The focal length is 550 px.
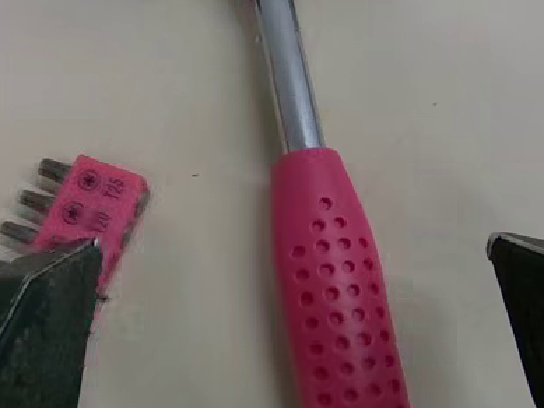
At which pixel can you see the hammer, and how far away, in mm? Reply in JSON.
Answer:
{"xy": [337, 316], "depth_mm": 110}

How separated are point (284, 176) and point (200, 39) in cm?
5.0

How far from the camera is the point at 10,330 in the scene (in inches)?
2.48

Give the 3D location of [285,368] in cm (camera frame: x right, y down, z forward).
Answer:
(0.3, 3.6, 11.8)

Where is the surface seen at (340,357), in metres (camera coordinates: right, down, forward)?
(0.013, 0.030, 0.106)

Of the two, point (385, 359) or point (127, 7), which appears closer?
point (385, 359)

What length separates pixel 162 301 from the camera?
12.2 cm

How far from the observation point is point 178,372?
11.6 cm

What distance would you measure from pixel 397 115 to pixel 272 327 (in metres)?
0.062

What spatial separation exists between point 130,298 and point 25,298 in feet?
0.181

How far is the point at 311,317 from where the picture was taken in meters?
0.110

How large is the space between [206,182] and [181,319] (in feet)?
0.109

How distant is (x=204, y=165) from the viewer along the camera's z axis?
134 mm

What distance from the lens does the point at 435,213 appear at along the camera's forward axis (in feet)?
0.424

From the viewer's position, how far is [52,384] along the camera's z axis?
0.239 ft

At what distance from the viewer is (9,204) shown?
12.9cm

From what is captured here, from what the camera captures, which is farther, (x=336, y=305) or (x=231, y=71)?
(x=231, y=71)
